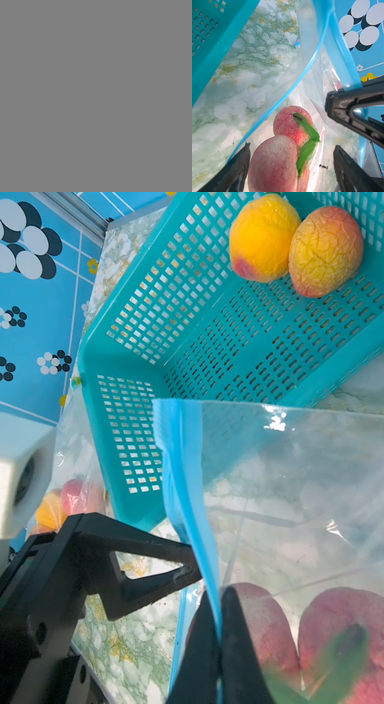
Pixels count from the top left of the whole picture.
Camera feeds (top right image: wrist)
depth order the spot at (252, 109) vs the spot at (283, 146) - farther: the spot at (252, 109)
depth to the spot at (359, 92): 6.7 centimeters
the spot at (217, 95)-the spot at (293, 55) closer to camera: the spot at (217, 95)
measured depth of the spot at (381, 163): 60.2 centimeters
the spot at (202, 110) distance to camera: 19.2 centimeters
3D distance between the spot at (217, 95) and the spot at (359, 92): 22.9 centimeters
